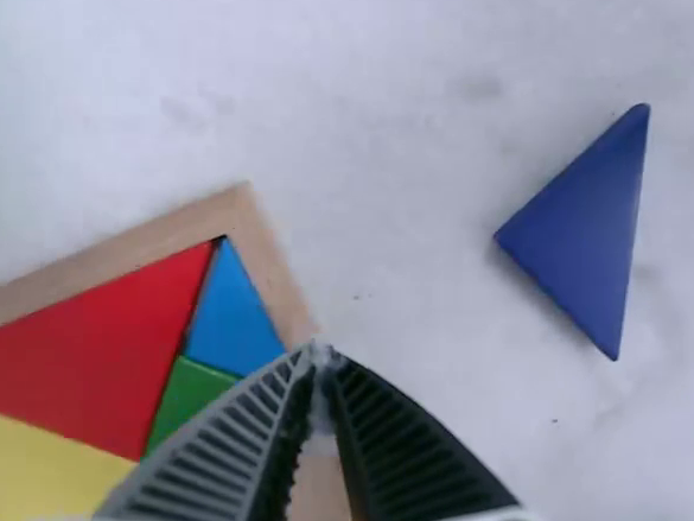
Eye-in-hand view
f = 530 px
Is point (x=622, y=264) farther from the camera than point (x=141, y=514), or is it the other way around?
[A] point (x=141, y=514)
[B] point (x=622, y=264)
[B]
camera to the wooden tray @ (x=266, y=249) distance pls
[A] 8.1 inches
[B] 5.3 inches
[B]
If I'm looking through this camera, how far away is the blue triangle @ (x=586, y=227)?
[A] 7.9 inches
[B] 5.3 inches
[B]
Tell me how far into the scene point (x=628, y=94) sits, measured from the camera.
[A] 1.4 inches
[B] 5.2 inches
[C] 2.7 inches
[B]
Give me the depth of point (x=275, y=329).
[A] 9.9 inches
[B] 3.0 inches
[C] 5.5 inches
[C]
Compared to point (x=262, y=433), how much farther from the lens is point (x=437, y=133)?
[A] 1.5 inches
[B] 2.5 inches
[A]
